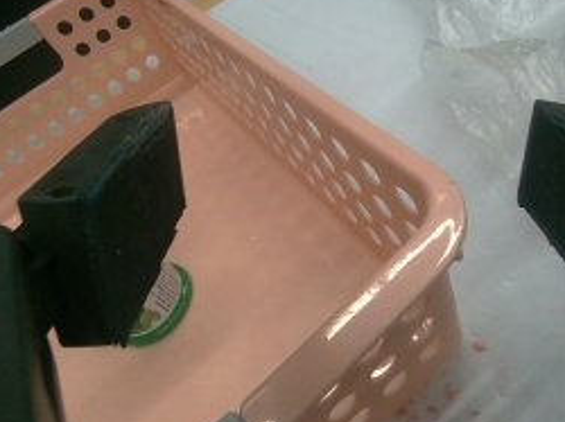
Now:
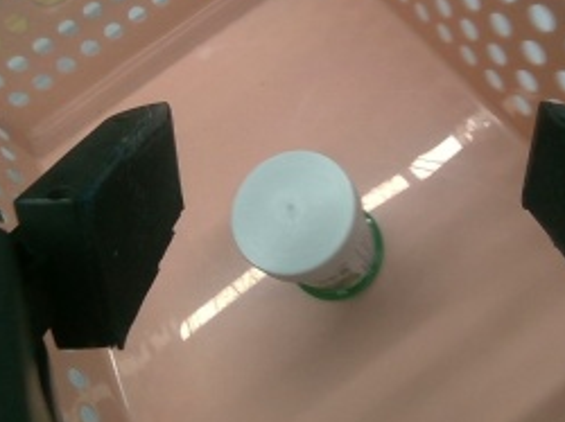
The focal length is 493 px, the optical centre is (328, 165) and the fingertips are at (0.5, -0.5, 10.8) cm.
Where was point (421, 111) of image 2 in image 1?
[249, 199]
